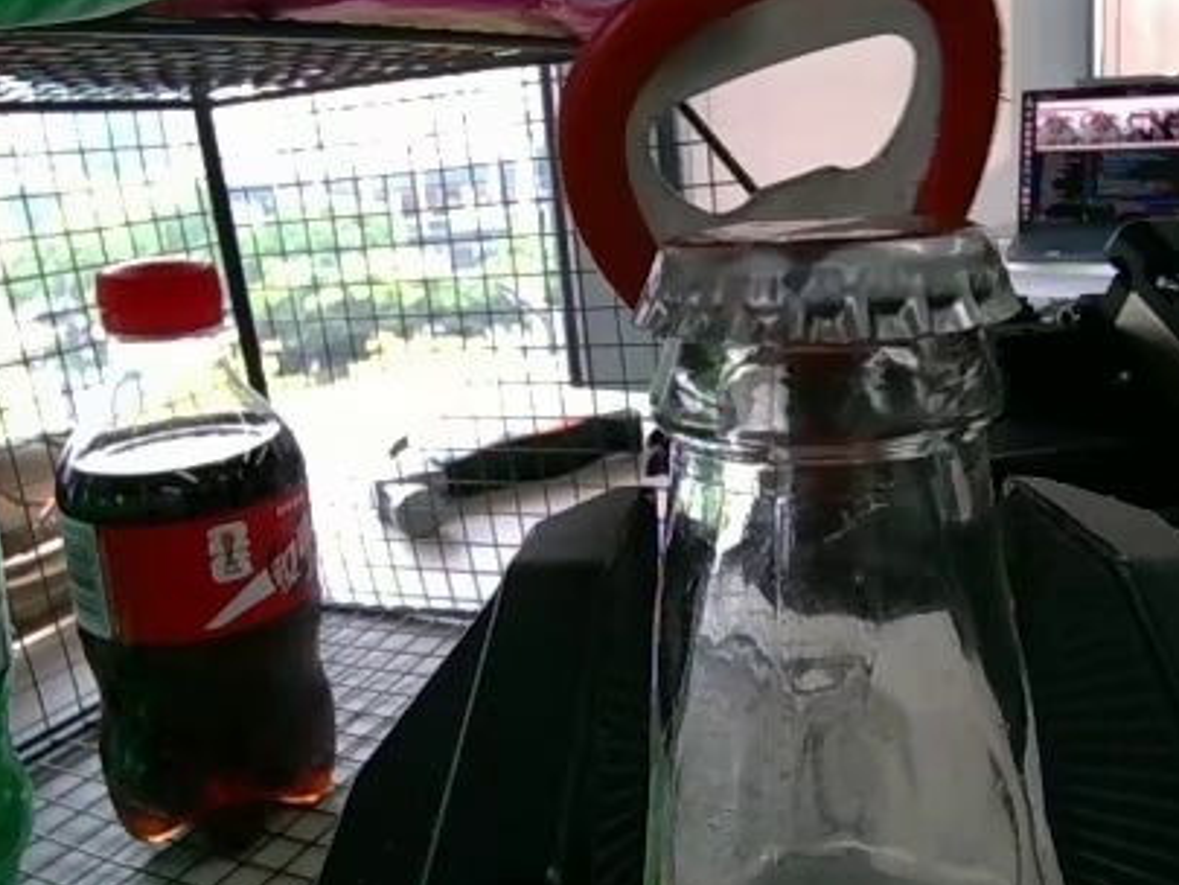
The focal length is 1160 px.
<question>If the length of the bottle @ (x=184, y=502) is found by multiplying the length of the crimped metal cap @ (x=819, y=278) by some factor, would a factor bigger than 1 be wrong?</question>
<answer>No</answer>
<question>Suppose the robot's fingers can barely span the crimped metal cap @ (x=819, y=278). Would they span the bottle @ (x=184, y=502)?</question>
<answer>No</answer>
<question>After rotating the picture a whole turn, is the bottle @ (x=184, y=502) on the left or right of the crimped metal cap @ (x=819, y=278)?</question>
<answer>Left</answer>
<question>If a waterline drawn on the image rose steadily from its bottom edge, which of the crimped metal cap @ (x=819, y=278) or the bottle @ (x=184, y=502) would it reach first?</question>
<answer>The bottle</answer>
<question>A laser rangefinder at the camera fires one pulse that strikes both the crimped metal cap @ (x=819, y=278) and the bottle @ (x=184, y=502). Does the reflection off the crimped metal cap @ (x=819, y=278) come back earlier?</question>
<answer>Yes</answer>
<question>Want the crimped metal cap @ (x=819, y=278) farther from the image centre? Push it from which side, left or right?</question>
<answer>Left</answer>
